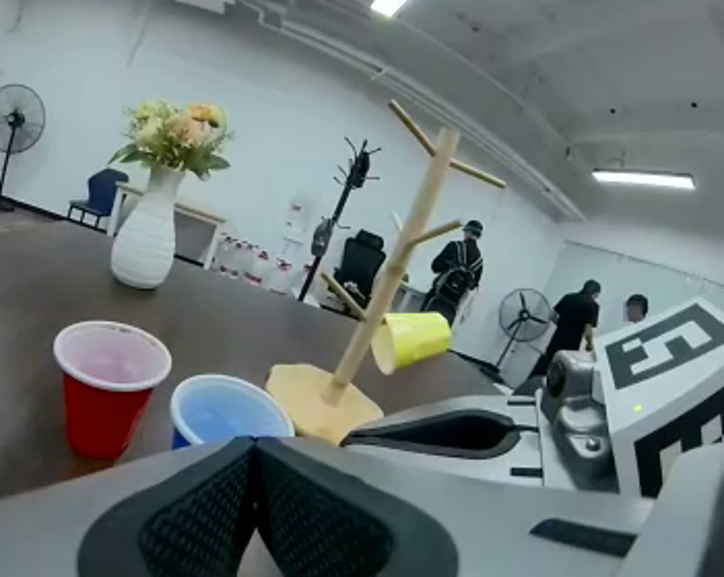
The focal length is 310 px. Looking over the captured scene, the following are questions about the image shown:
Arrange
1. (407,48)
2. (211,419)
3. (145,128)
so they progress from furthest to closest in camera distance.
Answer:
(407,48), (145,128), (211,419)

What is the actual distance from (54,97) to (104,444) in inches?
160.10

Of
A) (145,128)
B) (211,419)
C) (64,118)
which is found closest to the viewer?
(211,419)

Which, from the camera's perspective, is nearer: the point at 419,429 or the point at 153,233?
the point at 419,429

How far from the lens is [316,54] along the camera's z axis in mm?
2972

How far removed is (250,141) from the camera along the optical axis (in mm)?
2934

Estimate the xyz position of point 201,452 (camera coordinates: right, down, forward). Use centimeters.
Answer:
(-4.4, 4.9, 7.6)

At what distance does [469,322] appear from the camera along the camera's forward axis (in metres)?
4.57

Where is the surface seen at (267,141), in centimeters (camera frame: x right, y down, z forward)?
(-91.7, -157.6, 300.1)

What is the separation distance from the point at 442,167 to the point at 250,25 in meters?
3.73

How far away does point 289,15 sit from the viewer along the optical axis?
2.42 meters

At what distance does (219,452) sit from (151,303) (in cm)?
39.1

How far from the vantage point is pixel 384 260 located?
3.77 m

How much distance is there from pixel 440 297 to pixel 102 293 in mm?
3242

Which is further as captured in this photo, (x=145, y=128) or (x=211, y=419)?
(x=145, y=128)

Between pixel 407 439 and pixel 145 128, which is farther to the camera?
pixel 145 128

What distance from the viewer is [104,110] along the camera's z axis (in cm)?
220.7

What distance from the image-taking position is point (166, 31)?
2265 mm

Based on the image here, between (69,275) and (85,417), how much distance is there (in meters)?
0.34

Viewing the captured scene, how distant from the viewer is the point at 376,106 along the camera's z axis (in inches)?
132.54

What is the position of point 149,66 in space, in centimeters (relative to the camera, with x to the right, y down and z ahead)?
(-201.3, -239.9, 230.2)

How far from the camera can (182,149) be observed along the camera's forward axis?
0.36m

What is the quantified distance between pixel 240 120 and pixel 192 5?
1.36 m
